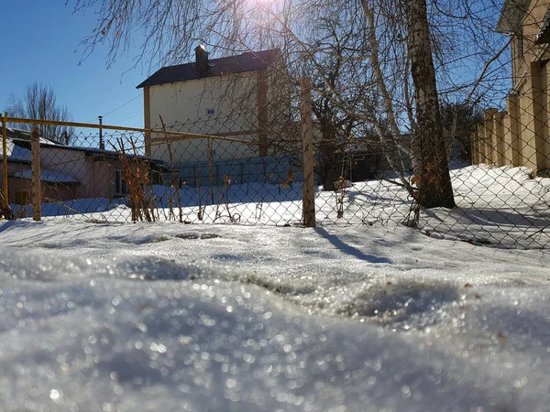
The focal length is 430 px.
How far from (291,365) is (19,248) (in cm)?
176

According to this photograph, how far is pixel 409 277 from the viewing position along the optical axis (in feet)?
4.86

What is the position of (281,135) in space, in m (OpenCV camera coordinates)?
(0.10, -1.08, 6.52)

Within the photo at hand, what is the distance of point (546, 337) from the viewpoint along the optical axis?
102 cm

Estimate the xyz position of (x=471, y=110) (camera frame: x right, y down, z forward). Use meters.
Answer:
(2.48, -1.21, 5.40)

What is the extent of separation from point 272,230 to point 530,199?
15.6 feet

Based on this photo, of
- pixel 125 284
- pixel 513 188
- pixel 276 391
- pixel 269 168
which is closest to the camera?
pixel 276 391

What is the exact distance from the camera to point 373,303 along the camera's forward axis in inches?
50.2

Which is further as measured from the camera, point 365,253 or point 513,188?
point 513,188

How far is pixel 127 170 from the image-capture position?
407 cm

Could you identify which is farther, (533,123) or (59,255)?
(533,123)

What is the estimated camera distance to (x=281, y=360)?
88 centimetres

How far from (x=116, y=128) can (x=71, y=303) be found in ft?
11.0

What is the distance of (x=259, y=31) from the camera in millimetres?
5230

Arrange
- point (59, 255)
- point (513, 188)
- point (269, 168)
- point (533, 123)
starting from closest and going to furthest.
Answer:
point (59, 255) → point (513, 188) → point (533, 123) → point (269, 168)

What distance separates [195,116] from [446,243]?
1819 cm

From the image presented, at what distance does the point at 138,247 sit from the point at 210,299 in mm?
1199

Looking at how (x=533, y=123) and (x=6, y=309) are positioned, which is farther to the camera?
(x=533, y=123)

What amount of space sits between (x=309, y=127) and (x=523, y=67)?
11.4 metres

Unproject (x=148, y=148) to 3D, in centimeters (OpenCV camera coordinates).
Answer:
(-148, -67, 502)

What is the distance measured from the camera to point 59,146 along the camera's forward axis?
14367 millimetres

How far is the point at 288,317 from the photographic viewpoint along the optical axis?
3.64 ft

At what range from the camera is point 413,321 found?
1.15 meters
